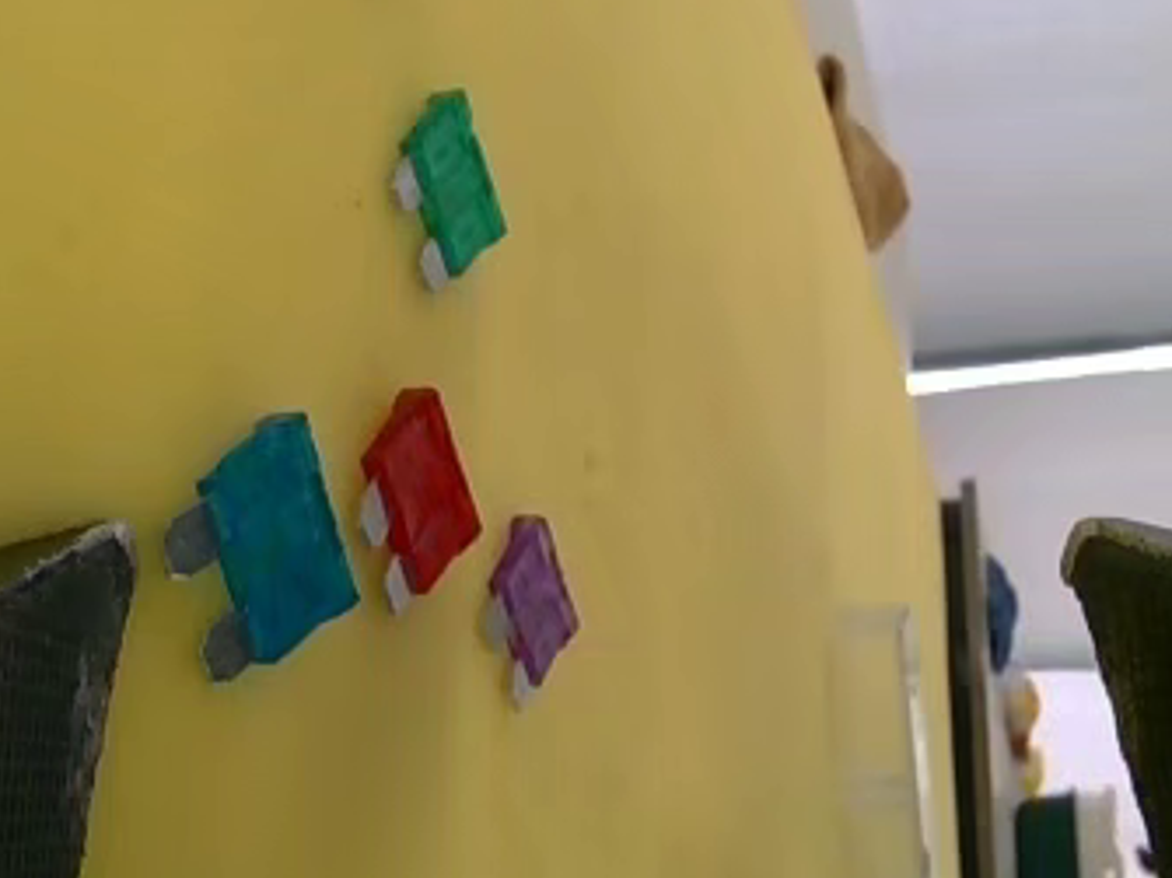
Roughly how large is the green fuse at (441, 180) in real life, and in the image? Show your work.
Physical span ≈ 1.9 cm
Edge pixels: (421, 117), (468, 267)
Span in the image = sqrt((468 - 421)^2 + (267 - 117)^2) = 157 px
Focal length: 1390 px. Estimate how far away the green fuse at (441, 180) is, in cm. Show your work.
Depth = focal length * physical span / span in the image = 1390 * 1.9 / 157 = 16.8 cm
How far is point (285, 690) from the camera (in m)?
0.124
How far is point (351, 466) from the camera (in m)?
0.142
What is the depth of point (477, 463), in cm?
17.3
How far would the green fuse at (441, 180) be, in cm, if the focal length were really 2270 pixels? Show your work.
Depth = focal length * physical span / span in the image = 2270 * 1.9 / 157 = 27.5 cm
